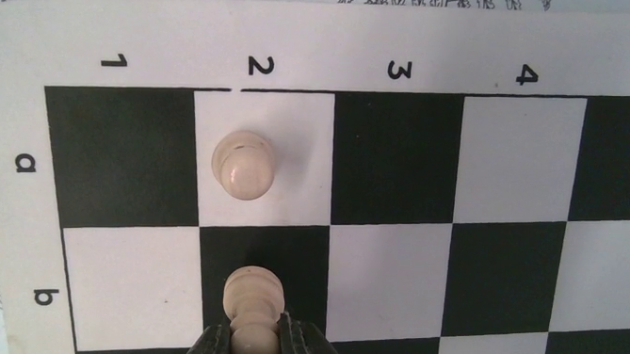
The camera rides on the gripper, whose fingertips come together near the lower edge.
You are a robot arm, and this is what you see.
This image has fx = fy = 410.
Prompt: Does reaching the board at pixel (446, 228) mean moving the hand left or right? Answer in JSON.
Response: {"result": "right"}

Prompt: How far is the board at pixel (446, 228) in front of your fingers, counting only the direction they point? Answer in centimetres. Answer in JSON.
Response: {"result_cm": 3.4}

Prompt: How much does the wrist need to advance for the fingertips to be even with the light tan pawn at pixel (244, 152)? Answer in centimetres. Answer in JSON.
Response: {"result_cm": 0.9}

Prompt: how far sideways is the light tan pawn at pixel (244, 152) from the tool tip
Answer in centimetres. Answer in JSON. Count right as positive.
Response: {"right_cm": -0.5}

